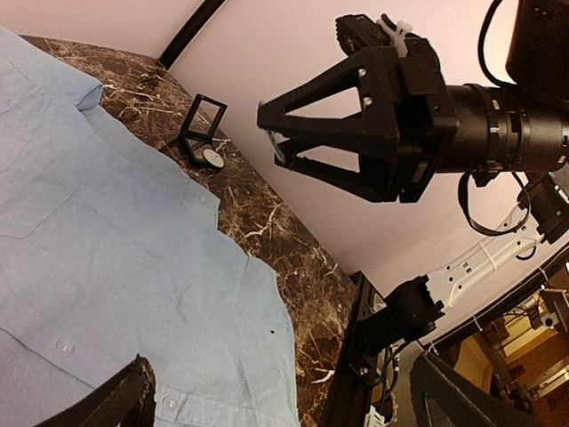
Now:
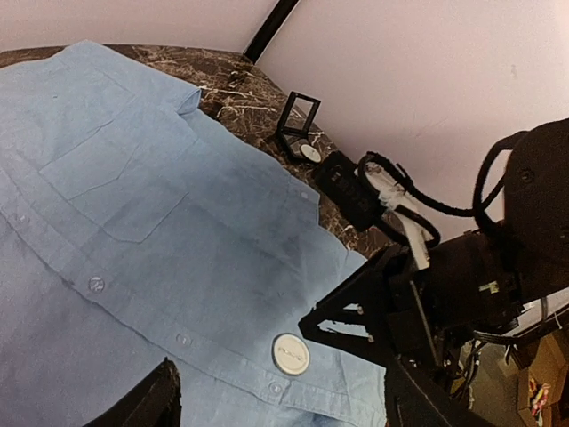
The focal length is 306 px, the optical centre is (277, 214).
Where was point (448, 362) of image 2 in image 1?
[365, 370]
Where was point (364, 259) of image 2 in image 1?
[268, 266]
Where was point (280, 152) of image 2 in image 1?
[181, 156]
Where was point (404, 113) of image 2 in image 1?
hidden
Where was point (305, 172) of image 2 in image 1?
[206, 176]
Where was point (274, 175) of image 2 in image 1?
[172, 177]
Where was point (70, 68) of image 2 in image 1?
out of view
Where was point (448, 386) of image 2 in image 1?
[368, 395]
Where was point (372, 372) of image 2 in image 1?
[279, 383]
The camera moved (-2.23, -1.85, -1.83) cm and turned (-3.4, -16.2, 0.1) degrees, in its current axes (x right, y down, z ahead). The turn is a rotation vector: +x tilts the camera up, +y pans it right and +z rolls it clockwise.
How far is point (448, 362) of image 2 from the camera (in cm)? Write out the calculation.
Same point in image 1: (365, 370)
Lens distortion: too large to triangulate
Depth by eye ≈ 38.4 cm
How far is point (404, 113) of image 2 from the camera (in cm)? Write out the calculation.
Same point in image 1: hidden, so can't triangulate
Depth by eye ≈ 59.7 cm
